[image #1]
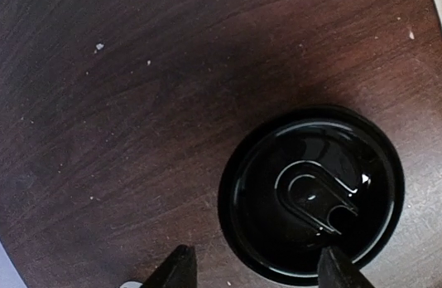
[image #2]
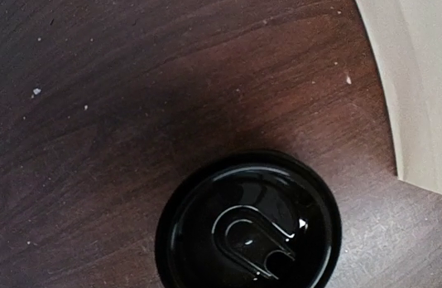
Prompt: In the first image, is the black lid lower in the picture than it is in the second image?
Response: no

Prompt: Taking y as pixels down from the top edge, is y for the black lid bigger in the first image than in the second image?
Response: no

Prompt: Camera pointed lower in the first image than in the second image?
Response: yes

